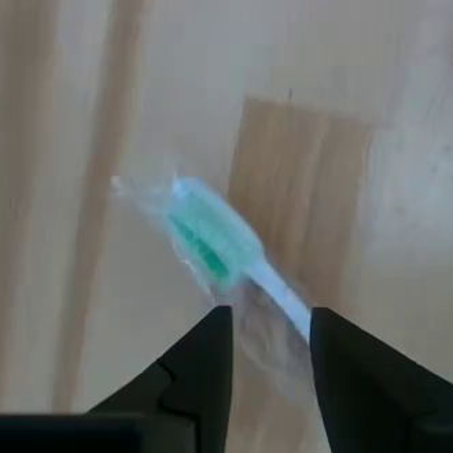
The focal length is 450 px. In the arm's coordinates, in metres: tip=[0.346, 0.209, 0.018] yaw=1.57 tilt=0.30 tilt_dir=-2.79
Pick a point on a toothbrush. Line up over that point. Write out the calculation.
Toothbrush: at (216, 238)
Going straight down, the gripper lands at: (272, 307)
Offset right in the image ≈ -0.016 m
Offset up in the image ≈ 0.020 m
Image right, in the arm's axes = (cos(yaw), sin(yaw)) = (cos(1.57), sin(1.57)) = (0.001, 1.000)
Image up, in the arm's axes = (-sin(yaw), cos(yaw)) = (-1.000, 0.001)
Move = offset right × image right + offset up × image up = -0.016 × (0.001, 1.000) + 0.020 × (-1.000, 0.001) = (-0.020, -0.016) m
Target = tip + move = (0.346, 0.209) + (-0.020, -0.016) = (0.326, 0.193) m
Length of the move = √((-0.020)² + (-0.016)²) = 0.026 m
Lined up before the move (within 0.02 m)? 0.026 ≥ 0.02, so no
